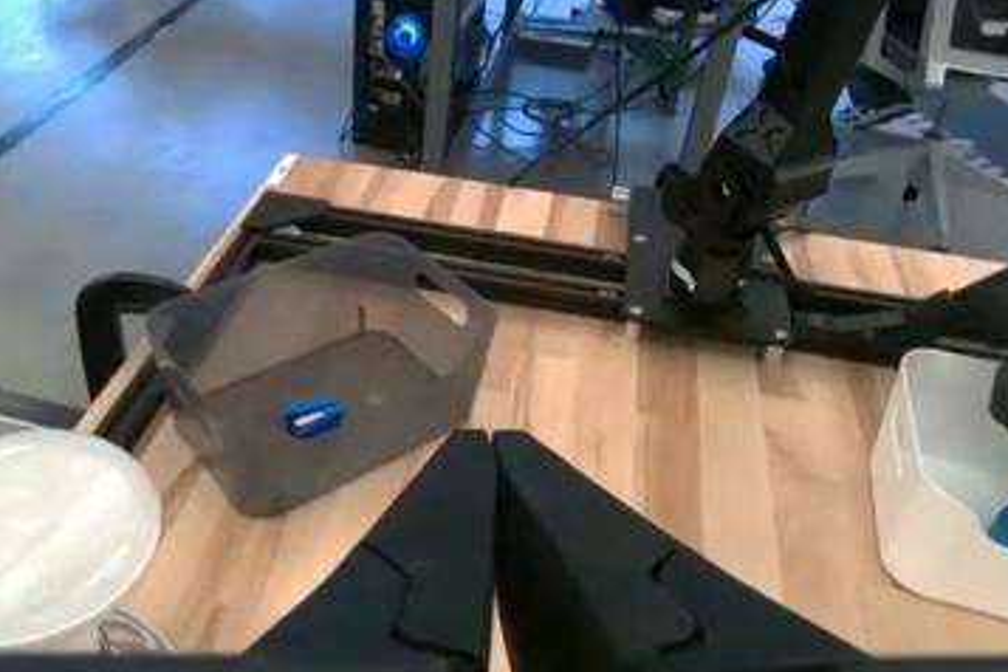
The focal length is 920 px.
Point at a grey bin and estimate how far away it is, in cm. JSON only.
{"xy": [351, 326], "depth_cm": 69.0}
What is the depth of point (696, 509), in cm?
56.7
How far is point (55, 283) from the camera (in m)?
2.13
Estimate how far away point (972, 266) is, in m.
0.80
